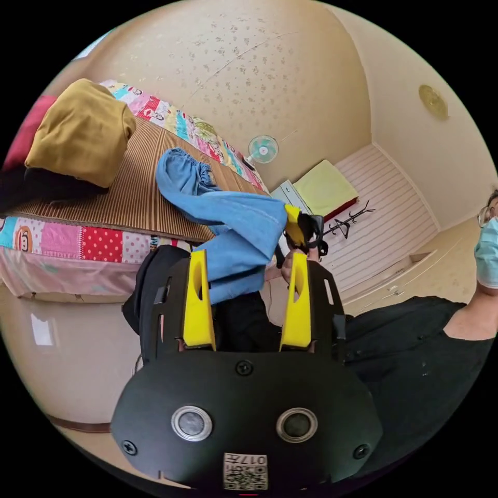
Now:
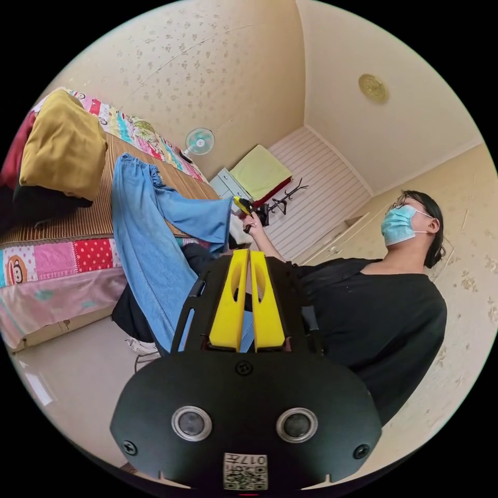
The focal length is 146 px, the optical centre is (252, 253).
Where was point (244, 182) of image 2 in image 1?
[306, 197]
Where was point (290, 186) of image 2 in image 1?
[355, 208]
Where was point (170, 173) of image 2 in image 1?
[226, 176]
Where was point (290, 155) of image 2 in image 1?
[357, 174]
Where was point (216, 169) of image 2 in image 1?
[279, 180]
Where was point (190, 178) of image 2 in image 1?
[248, 185]
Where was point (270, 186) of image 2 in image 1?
[334, 205]
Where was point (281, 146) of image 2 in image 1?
[349, 163]
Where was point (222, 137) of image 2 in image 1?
[287, 147]
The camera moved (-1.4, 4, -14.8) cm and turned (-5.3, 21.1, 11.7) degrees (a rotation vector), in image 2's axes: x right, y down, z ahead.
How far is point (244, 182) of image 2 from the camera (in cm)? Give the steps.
In image 1: (306, 197)
Lens distortion: too large to triangulate
Depth by eye ≈ 269.9 cm
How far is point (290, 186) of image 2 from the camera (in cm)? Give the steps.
In image 1: (355, 208)
Lens distortion: too large to triangulate
Depth by eye ≈ 287.5 cm
